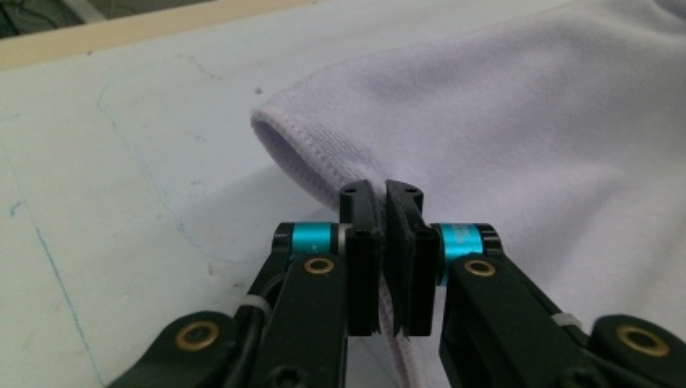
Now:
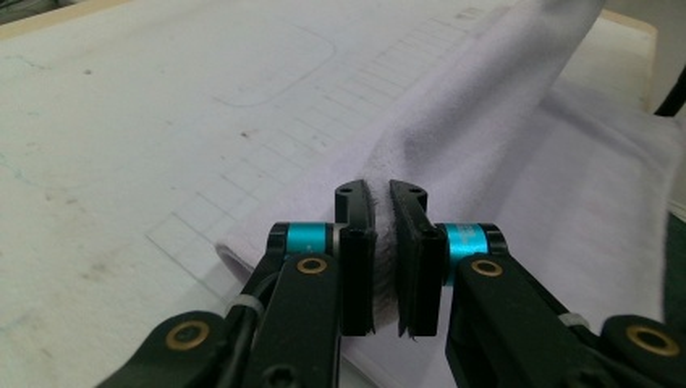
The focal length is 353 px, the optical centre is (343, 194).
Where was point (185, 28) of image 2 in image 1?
[361, 51]
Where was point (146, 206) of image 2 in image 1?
hidden
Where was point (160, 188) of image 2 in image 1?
hidden
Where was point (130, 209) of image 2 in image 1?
hidden
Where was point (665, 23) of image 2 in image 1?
out of view
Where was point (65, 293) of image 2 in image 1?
out of view
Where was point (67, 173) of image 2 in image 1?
[233, 237]
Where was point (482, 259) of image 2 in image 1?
on the gripper
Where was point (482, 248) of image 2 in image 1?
on the gripper
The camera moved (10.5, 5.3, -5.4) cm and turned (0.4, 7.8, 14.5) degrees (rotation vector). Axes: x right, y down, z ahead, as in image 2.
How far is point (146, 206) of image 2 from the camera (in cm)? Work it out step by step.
Match in image 1: hidden, so can't triangulate
Estimated depth: about 21.4 cm
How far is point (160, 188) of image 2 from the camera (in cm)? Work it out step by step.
Match in image 1: hidden, so can't triangulate
Estimated depth: about 22.3 cm
